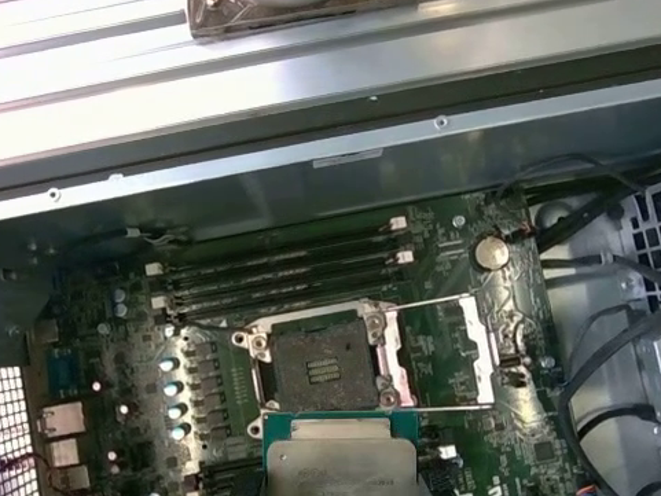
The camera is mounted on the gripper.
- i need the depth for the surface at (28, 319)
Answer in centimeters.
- 27.4 centimetres
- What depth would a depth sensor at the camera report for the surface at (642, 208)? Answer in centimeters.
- 33.4 centimetres
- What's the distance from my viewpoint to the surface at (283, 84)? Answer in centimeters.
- 37.7 centimetres
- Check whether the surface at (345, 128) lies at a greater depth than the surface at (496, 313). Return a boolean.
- false
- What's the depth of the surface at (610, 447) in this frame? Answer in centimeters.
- 33.6 centimetres
